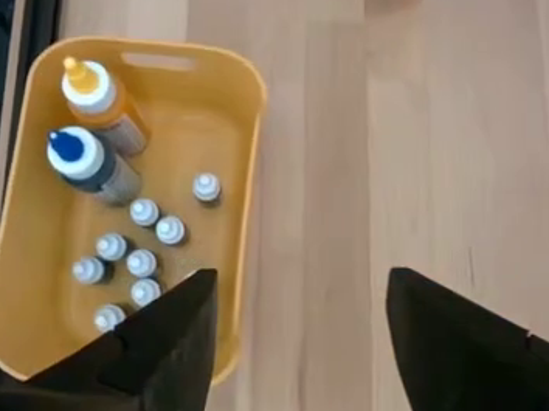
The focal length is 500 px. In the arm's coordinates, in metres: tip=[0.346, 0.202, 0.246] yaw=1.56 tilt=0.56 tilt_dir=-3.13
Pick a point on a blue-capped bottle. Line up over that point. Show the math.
Blue-capped bottle: at (87, 165)
Where the gripper would land: (280, 301)
Error right in the picture ~ -0.107 m
Error up in the picture ~ 0.072 m
Picture right, in the arm's axes = (cos(yaw), sin(yaw)) = (cos(1.56), sin(1.56)) = (0.011, 1.000)
Picture up, in the arm's axes = (-sin(yaw), cos(yaw)) = (-1.000, 0.011)
Move = error right * picture right + error up * picture up = -0.107 * (0.011, 1.000) + 0.072 * (-1.000, 0.011) = (-0.073, -0.106) m
New position = tip + move = (0.346, 0.202) + (-0.073, -0.106) = (0.273, 0.096) m
Distance to move = sqrt((-0.073)**2 + (-0.106)**2) = 0.129 m
Lined up before moving (within 0.02 m)? 0.129 >= 0.02, so no
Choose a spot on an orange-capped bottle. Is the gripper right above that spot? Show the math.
Orange-capped bottle: at (100, 96)
Where the gripper would land: (280, 301)
Error right in the picture ~ -0.102 m
Error up in the picture ~ 0.112 m
Picture right, in the arm's axes = (cos(yaw), sin(yaw)) = (cos(1.56), sin(1.56)) = (0.011, 1.000)
Picture up, in the arm's axes = (-sin(yaw), cos(yaw)) = (-1.000, 0.011)
Move = error right * picture right + error up * picture up = -0.102 * (0.011, 1.000) + 0.112 * (-1.000, 0.011) = (-0.113, -0.101) m
New position = tip + move = (0.346, 0.202) + (-0.113, -0.101) = (0.233, 0.101) m
Distance to move = sqrt((-0.113)**2 + (-0.101)**2) = 0.152 m
Lined up (within 0.02 m)? 0.152 >= 0.02, so no
